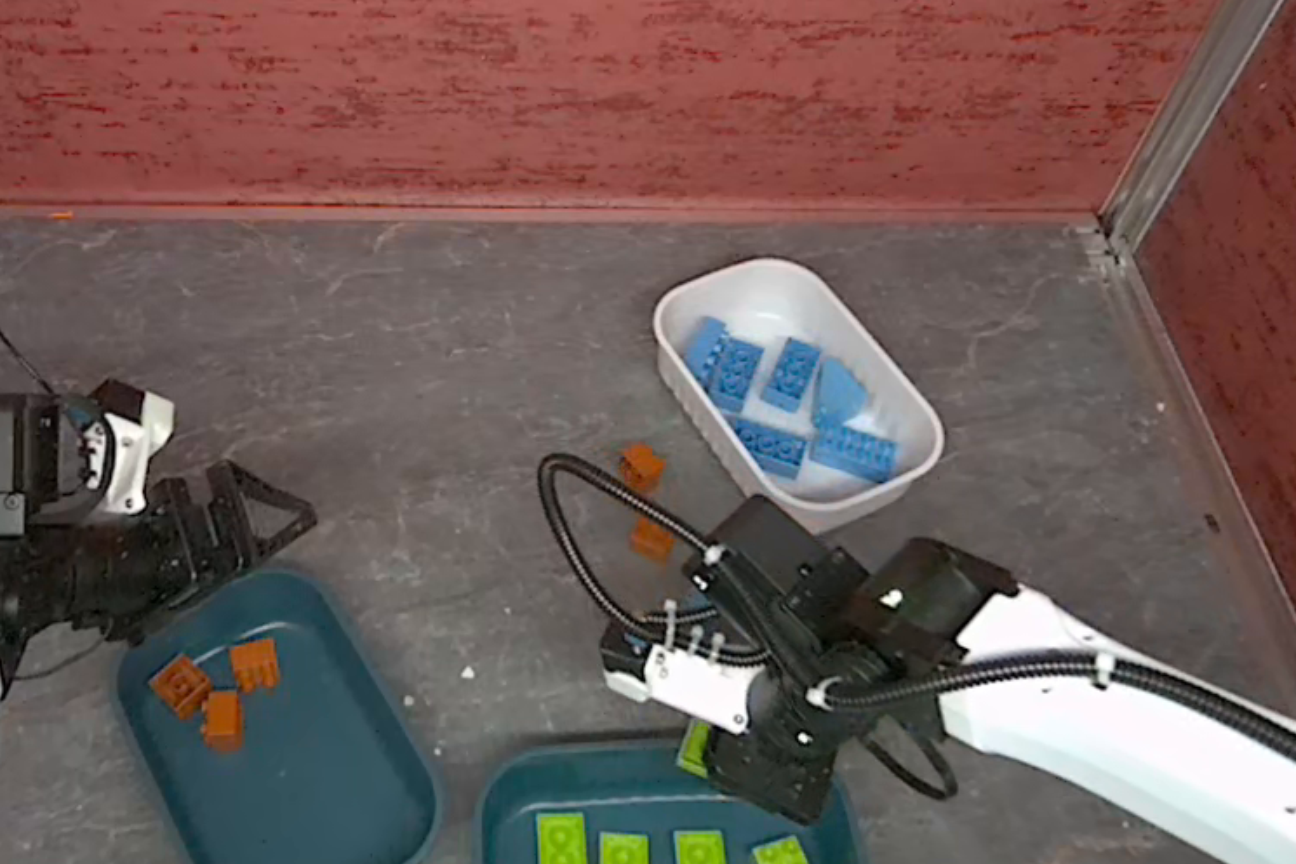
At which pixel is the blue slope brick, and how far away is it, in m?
(837, 393), 1.098 m
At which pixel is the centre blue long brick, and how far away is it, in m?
(787, 381), 1.098 m
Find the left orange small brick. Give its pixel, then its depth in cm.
(187, 689), 90.4 cm
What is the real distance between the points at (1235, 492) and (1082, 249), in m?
0.272
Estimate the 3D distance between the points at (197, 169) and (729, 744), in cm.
78.3
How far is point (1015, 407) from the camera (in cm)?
110.1
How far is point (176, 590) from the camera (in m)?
0.709
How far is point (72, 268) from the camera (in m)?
1.213
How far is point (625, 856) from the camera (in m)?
0.844
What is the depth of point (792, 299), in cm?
113.6
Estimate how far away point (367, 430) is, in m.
1.090
